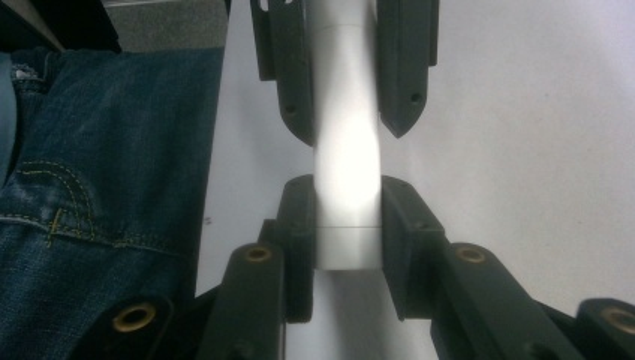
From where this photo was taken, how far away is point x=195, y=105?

0.215 m

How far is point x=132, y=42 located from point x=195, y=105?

0.740 m

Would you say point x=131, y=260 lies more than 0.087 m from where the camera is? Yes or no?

yes

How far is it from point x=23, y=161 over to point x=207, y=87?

0.108 m

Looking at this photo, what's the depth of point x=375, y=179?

0.081 m

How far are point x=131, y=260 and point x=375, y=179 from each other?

0.164 m

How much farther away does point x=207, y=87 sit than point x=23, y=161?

0.053 m

